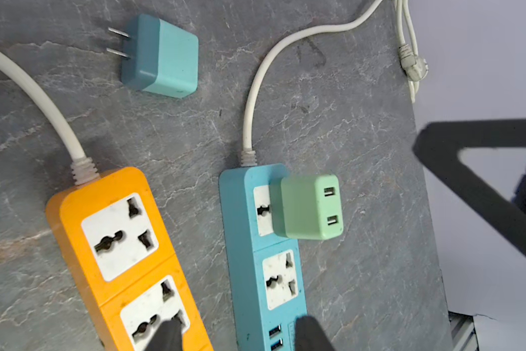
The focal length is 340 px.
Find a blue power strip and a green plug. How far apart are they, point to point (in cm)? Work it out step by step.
Blue power strip: at (261, 254), depth ≈ 24.6 cm
Green plug: at (304, 198), depth ≈ 23.0 cm
Offset across the image ≈ 4.9 cm
Depth offset = 24.6 - 23.0 = 1.6 cm
Total distance = √(offset across the image² + depth offset²) = √(4.9² + 1.6²) = 5.2 cm
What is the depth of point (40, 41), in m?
0.198
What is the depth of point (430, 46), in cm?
52.9
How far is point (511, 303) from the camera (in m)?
0.521
